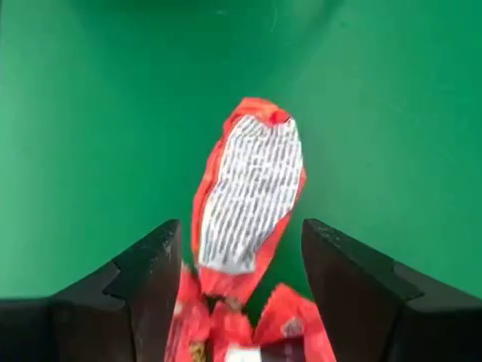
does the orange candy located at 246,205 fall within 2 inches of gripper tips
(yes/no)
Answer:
Yes
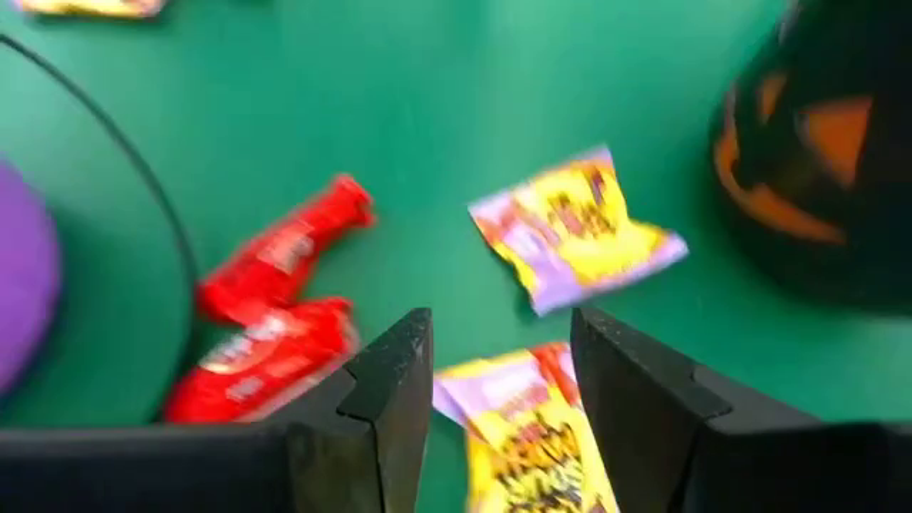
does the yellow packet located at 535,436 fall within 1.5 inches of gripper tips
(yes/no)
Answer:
No
